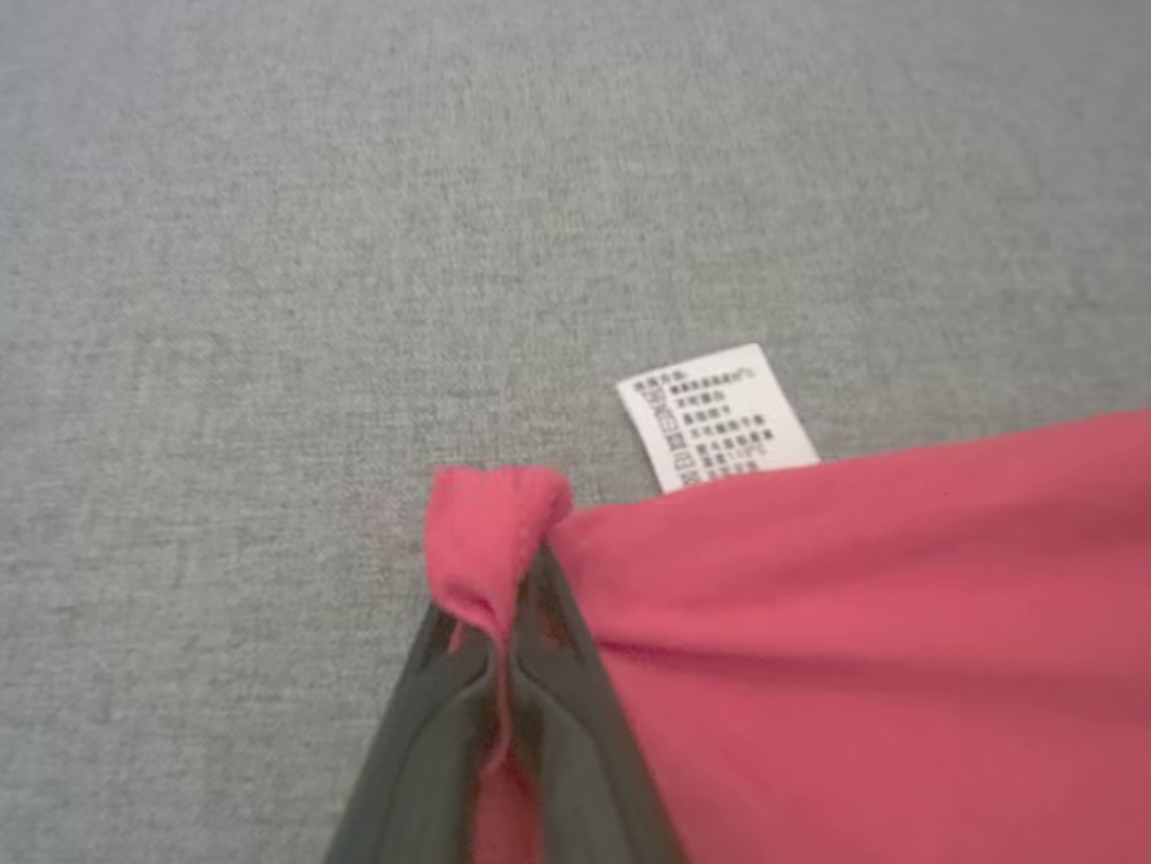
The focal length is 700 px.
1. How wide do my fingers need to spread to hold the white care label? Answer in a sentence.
I'd say 0.025 m.
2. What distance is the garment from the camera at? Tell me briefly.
0.096 m, roughly.
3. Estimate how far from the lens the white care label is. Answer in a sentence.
It's roughly 0.113 m from the lens.
